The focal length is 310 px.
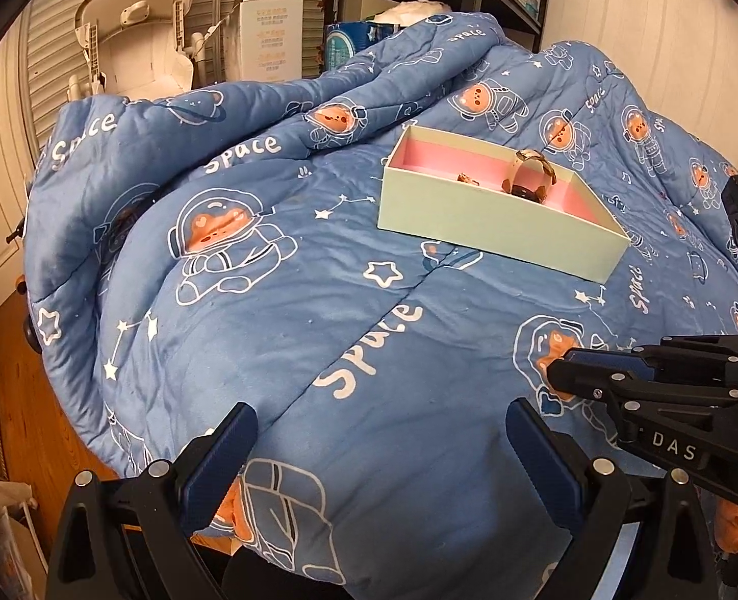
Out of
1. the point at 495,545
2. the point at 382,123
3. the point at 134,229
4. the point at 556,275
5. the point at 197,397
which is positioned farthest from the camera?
the point at 382,123

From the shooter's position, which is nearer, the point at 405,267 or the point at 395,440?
the point at 395,440

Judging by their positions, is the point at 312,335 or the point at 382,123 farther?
the point at 382,123

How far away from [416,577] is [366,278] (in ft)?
0.502

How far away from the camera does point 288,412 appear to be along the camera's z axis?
0.119 m

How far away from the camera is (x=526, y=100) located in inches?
13.16

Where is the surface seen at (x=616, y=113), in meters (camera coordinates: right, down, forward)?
(0.417, -0.329, 0.336)

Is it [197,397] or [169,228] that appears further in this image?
[169,228]

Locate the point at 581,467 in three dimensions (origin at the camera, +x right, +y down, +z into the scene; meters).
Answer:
(0.057, 0.045, 0.061)

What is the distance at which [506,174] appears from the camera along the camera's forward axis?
30.6 centimetres

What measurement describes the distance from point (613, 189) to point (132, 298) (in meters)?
0.610

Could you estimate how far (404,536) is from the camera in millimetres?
87

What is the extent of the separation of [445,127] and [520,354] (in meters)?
0.328

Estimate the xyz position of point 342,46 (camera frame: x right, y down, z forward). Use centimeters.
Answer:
(-5.8, -50.7, 47.2)

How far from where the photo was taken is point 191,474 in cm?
6.4

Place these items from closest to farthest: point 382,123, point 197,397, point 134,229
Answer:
point 197,397, point 134,229, point 382,123

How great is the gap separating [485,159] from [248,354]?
0.305 metres

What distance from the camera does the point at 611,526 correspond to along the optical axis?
37 millimetres

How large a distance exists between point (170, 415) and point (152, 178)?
179 mm

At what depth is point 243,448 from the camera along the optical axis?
0.311 ft

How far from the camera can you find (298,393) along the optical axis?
12.5 cm

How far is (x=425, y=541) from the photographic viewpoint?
3.38 inches

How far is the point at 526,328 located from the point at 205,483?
174 mm
